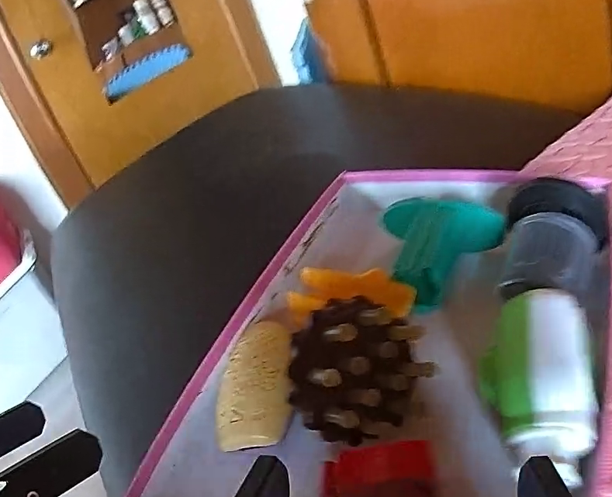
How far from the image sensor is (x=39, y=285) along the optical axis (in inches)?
53.20

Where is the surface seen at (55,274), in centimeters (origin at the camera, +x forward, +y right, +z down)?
(66.0, -38.5, 2.1)

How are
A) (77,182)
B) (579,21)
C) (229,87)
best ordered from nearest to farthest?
(579,21) → (77,182) → (229,87)

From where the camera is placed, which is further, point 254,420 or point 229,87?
point 229,87

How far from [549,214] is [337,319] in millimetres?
114

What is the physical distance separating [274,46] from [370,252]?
1.810m

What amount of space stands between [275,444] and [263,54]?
1.949m

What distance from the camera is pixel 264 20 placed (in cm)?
181.8

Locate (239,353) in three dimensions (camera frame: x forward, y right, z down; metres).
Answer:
(0.237, -0.035, 0.052)

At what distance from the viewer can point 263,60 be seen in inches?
76.25

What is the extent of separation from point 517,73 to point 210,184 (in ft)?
1.337

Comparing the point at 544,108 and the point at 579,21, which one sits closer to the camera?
the point at 579,21

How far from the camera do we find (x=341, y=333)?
184mm

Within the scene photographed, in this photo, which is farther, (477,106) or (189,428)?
(477,106)

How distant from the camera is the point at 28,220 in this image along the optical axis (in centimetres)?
160.7

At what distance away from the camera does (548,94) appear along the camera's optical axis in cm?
49.3

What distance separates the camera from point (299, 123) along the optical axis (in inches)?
26.89

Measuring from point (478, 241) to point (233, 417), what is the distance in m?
0.158

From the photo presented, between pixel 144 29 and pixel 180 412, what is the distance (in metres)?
2.761

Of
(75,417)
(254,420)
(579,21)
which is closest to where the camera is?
(254,420)

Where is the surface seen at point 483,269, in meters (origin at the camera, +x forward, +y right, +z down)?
(0.256, 0.099, 0.010)

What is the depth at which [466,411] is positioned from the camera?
19.2 centimetres

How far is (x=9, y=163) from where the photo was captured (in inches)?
59.01
